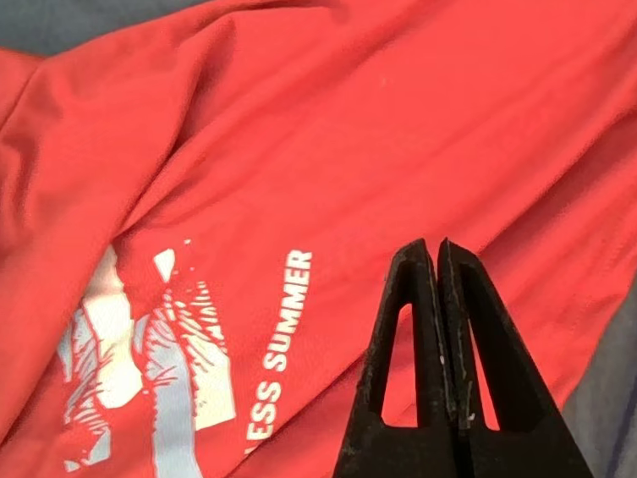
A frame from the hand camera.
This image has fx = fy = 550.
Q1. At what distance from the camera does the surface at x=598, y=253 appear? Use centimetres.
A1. The camera is 24 cm from the surface at x=598, y=253.

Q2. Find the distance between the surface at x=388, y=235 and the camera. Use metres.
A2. About 0.26 m from the camera.

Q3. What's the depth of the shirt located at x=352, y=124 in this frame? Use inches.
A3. Its depth is about 10 in.

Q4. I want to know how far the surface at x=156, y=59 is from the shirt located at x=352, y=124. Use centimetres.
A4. It comes to 10 cm.

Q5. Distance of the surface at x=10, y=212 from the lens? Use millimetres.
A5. Close to 297 mm.

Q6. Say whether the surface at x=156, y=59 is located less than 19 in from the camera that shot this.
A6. Yes

